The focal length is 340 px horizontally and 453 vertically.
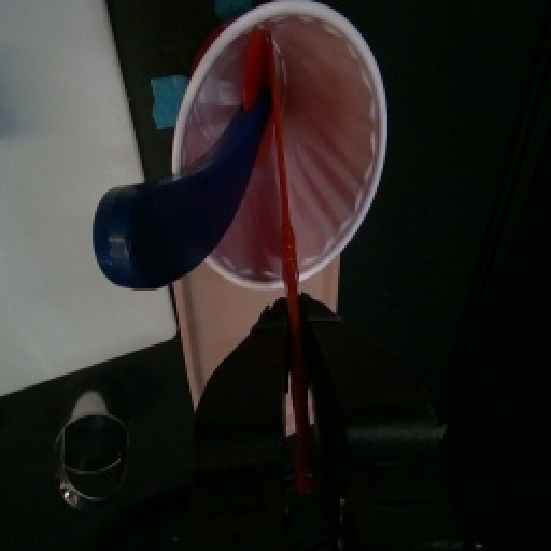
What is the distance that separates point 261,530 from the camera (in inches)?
2.60

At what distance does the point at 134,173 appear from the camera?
9.33 inches

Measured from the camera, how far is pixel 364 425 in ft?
0.24

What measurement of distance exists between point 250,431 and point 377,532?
29 mm

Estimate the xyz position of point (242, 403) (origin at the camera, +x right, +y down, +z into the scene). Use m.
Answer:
(-0.008, 0.022, 0.077)

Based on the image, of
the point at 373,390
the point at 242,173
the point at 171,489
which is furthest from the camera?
the point at 171,489

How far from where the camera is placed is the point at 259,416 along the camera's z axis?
7.4 centimetres

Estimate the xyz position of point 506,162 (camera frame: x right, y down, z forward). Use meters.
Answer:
(0.245, -0.091, 0.357)

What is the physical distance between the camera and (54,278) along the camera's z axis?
9.80 inches

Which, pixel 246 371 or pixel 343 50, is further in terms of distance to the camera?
pixel 343 50

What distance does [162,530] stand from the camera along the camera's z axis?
0.41 metres

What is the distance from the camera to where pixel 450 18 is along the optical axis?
271mm

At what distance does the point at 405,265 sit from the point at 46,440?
1.251 feet

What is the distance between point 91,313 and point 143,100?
5.33 inches

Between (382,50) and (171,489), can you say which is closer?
(382,50)

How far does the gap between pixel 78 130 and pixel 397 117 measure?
247mm

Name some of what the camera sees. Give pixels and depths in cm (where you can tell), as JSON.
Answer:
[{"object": "red knife", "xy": [291, 255]}, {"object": "blue knife", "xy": [184, 205], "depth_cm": 11.8}]

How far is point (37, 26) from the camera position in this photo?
18.7 centimetres
